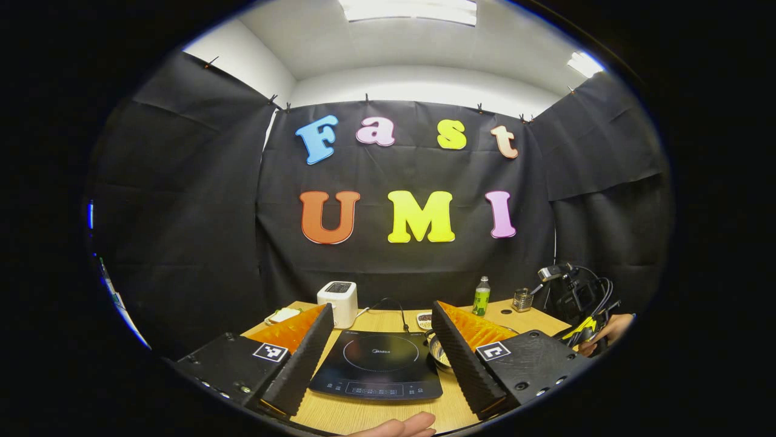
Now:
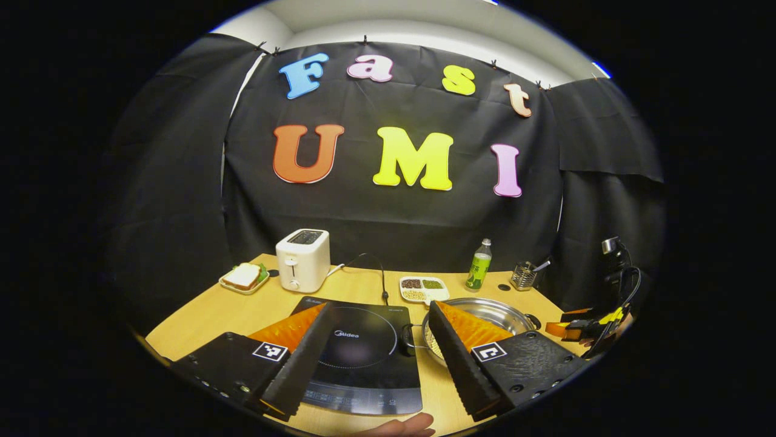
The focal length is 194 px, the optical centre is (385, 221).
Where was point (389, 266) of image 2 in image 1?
[407, 306]
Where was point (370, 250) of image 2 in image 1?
[391, 296]
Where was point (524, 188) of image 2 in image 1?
[517, 227]
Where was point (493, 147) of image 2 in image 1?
[487, 195]
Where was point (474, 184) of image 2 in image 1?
[474, 232]
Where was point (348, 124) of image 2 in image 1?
[362, 190]
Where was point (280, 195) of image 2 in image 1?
[309, 253]
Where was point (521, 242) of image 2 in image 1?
[520, 273]
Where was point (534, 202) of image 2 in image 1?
[529, 237]
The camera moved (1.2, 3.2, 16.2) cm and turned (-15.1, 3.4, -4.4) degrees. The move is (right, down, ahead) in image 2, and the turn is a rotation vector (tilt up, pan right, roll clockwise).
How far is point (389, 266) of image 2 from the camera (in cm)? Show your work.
In image 1: (407, 306)
Lens distortion: too large to triangulate
Estimated depth ≈ 81.2 cm
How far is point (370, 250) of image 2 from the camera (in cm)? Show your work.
In image 1: (391, 296)
Lens distortion: too large to triangulate
Estimated depth ≈ 79.9 cm
